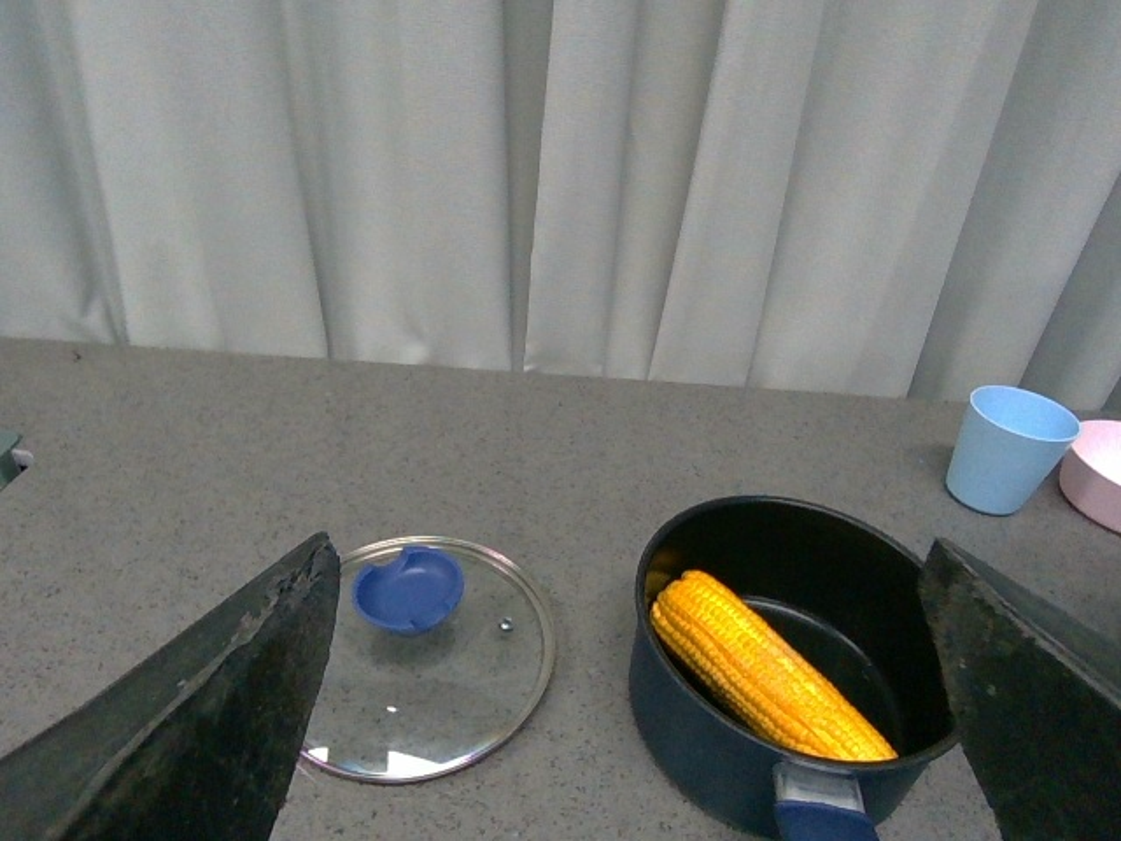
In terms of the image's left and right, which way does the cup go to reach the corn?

Left

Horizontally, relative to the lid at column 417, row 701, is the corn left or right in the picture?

Right

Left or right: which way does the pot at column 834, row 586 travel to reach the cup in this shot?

Right

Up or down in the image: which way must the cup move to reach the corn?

Down

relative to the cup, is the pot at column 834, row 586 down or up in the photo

Down

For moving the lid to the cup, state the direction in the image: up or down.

Up

